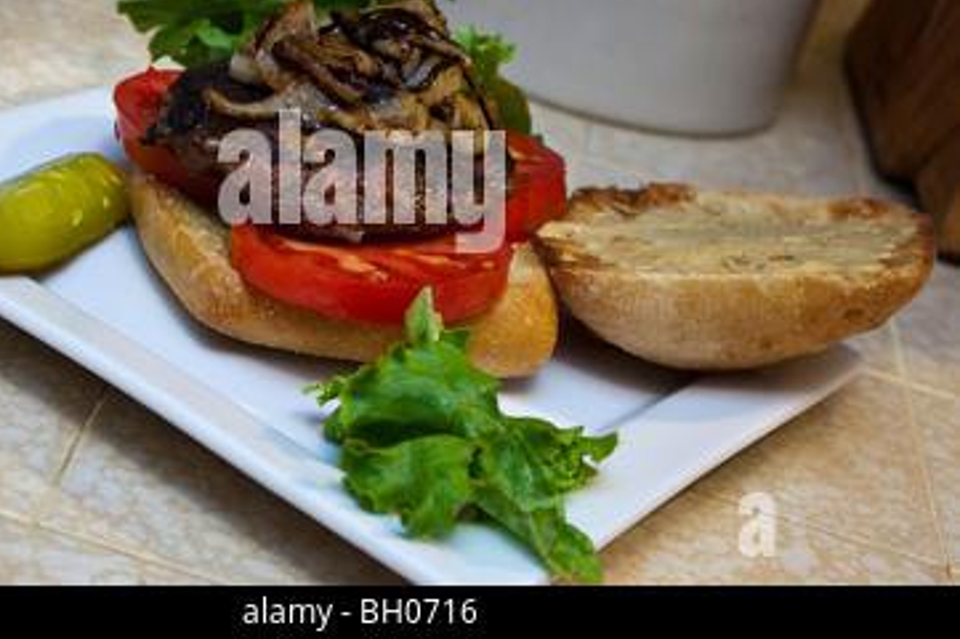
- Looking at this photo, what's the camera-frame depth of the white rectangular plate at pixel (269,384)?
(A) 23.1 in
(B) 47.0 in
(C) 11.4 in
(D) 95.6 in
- (A)
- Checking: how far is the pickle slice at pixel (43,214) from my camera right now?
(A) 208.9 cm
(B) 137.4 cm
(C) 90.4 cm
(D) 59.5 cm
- (D)
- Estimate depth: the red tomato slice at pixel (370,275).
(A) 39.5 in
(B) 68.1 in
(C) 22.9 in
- (C)
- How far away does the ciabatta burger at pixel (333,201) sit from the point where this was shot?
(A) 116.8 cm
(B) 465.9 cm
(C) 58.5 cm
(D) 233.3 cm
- (C)
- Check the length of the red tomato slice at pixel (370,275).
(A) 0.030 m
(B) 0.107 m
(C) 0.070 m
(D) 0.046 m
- (C)
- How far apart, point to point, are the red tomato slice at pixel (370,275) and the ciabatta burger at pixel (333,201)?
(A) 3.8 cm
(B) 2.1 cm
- (B)
